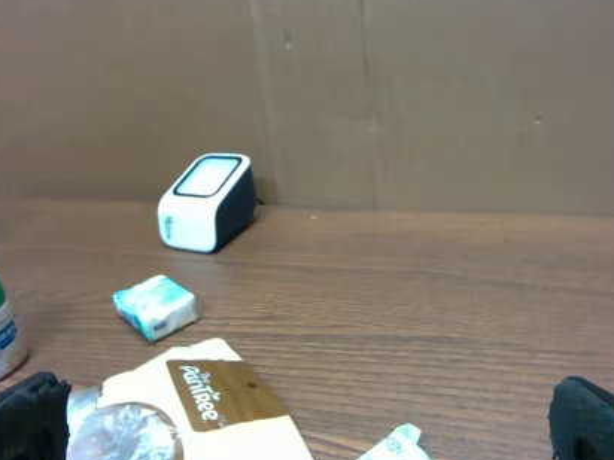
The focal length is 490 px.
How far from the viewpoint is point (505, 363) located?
1.169ft

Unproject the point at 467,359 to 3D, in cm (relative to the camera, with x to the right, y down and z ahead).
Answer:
(12.3, 9.9, 36.7)

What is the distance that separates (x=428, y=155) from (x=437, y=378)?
320mm

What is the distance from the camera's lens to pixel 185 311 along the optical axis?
44.9 centimetres

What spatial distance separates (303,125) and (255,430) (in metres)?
0.43

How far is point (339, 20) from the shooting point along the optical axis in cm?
56.4

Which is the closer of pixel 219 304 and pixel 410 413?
pixel 410 413

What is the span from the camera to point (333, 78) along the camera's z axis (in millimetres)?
598

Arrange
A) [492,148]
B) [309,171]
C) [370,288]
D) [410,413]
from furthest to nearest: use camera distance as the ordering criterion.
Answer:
[309,171], [492,148], [370,288], [410,413]

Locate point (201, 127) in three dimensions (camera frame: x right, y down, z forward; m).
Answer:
(-0.153, -0.150, 0.709)

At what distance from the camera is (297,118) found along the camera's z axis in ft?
2.10

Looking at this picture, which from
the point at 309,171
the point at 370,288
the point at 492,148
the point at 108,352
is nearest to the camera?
the point at 108,352

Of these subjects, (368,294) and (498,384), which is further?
(368,294)

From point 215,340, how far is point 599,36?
18.78 inches

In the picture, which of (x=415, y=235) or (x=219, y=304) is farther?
(x=415, y=235)

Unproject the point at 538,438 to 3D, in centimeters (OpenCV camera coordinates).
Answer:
(14.4, 13.0, 29.6)

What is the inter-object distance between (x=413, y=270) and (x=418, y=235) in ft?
0.26

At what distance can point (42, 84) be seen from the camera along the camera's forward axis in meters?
0.81

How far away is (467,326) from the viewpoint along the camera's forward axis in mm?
402

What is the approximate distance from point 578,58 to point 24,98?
0.85 meters

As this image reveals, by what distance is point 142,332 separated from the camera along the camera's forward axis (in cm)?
43.8

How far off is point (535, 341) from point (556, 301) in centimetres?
6.4

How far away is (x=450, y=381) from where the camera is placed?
348 millimetres
